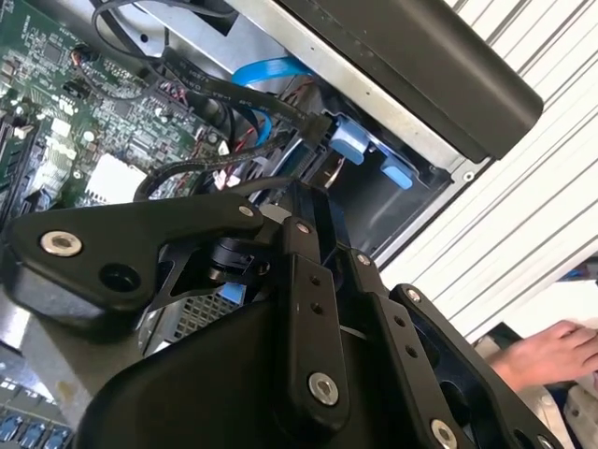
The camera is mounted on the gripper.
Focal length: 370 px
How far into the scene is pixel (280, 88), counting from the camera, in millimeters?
216

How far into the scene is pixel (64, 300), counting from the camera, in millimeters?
64

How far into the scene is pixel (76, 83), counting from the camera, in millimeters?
293

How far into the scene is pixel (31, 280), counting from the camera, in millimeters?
63

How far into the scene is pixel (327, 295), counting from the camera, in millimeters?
91

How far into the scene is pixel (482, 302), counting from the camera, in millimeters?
432

